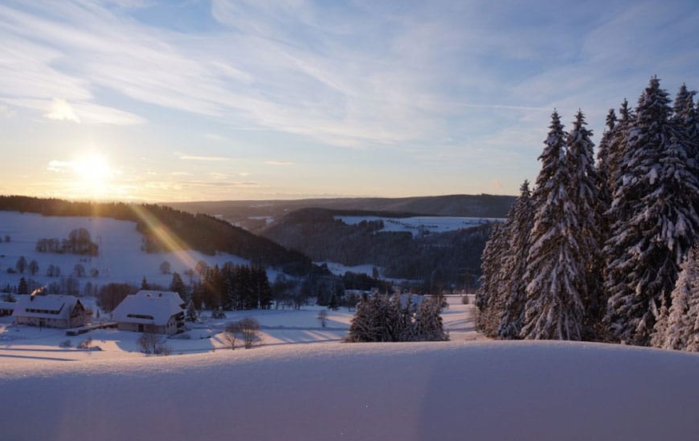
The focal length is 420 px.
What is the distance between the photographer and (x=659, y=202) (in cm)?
1582

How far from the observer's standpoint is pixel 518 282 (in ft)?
74.4

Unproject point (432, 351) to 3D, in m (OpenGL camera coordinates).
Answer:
(1.34, -2.11, -6.66)

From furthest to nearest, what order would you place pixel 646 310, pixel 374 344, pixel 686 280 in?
pixel 646 310 → pixel 686 280 → pixel 374 344

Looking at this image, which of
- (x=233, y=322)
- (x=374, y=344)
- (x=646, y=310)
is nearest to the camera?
(x=374, y=344)

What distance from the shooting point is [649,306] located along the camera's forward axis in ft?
52.0

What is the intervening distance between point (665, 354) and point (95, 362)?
910cm

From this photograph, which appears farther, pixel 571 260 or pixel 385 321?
pixel 385 321

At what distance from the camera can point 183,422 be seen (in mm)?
4744

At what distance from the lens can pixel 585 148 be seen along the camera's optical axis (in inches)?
696

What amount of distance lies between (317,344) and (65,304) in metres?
56.8

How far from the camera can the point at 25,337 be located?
44720 mm

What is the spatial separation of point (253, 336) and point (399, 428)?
126 feet

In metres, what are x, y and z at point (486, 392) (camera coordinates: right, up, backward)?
(1.74, -2.19, -5.21)

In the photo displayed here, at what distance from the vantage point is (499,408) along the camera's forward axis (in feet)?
16.1

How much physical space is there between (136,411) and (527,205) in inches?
917

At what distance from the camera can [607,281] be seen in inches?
685

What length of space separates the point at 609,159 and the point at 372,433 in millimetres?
22107

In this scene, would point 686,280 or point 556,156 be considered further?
point 556,156

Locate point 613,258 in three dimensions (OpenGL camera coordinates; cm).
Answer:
(1128, -163, -1750)

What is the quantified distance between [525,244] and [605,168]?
5.68 meters

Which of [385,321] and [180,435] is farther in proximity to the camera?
[385,321]

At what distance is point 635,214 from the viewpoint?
1679 cm
